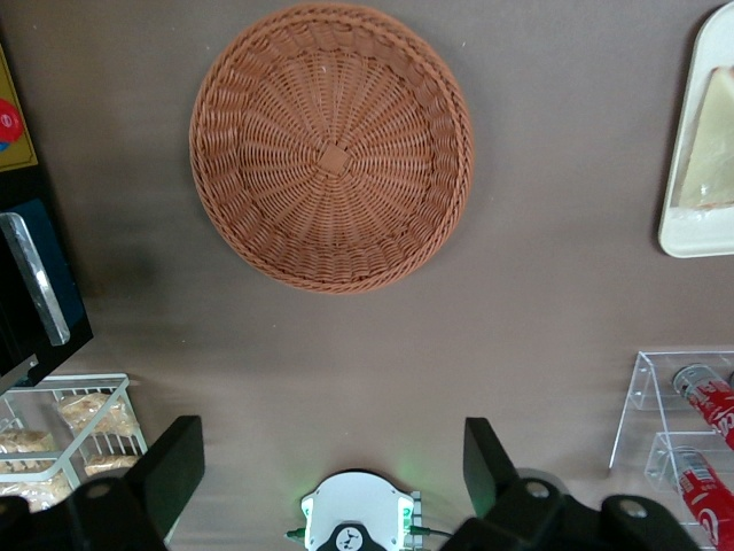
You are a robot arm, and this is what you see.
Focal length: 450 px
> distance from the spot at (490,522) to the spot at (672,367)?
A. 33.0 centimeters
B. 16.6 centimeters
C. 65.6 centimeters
C
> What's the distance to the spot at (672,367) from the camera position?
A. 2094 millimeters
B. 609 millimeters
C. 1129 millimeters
B
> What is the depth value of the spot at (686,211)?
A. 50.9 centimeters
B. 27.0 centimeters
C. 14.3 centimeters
A
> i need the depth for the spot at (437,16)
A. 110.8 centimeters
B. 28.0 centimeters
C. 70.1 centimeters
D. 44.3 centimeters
D
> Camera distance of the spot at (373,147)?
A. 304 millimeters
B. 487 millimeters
B
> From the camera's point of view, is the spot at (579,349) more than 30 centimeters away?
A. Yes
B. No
A
